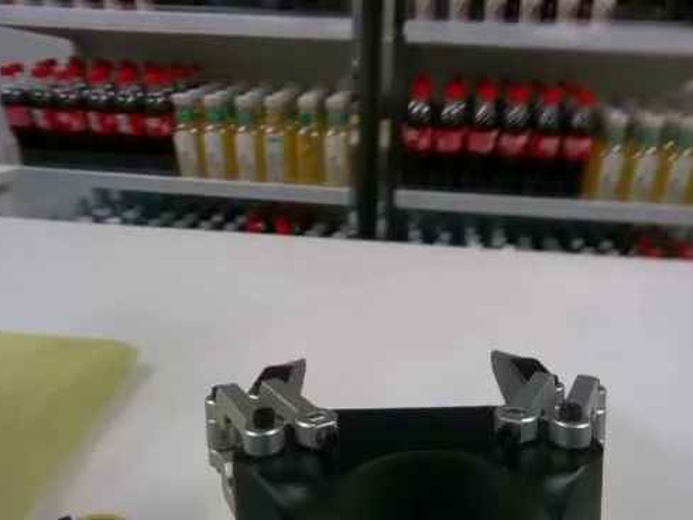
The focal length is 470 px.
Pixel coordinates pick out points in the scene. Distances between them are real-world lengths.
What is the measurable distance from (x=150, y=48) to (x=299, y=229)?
2.258 ft

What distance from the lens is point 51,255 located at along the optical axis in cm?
57.6

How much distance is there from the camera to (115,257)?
0.568 m

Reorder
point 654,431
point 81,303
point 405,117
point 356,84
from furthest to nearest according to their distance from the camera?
point 405,117 → point 356,84 → point 81,303 → point 654,431

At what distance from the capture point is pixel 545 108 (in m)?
0.987

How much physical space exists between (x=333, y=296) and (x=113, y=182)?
3.056ft

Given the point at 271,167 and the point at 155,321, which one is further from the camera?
the point at 271,167

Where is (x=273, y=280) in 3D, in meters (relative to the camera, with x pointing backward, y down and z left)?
(-0.515, 0.022, 0.078)

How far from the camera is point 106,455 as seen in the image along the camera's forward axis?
0.301 m

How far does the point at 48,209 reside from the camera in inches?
57.44

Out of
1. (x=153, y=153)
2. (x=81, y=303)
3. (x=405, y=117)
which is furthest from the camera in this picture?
(x=153, y=153)

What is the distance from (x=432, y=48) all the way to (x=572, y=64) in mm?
378

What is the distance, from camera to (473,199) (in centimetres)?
104.7

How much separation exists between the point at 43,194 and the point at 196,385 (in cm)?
137.0

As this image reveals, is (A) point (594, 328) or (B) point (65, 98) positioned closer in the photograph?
(A) point (594, 328)

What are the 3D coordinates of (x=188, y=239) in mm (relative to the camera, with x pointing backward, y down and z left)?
(-618, -26, 200)

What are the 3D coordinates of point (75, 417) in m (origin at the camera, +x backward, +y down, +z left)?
(-0.331, 0.106, 0.182)

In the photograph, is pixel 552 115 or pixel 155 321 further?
pixel 552 115

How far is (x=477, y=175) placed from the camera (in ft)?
3.496

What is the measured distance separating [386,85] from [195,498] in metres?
0.842

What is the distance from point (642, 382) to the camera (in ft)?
1.156

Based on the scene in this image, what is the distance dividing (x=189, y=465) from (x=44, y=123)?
1.197 metres

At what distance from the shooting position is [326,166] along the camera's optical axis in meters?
1.108
